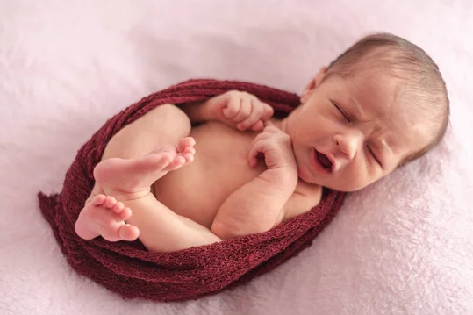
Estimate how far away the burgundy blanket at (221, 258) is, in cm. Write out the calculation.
Opposite edges: (44, 218), (298, 95)
Physical span ≈ 20.4 cm
Span in the image = sqrt((298 - 44)^2 + (218 - 95)^2) = 282 px
Focal length ≈ 930 px
Depth = focal length * physical span / span in the image = 930 * 20.4 / 282 = 67.3 cm
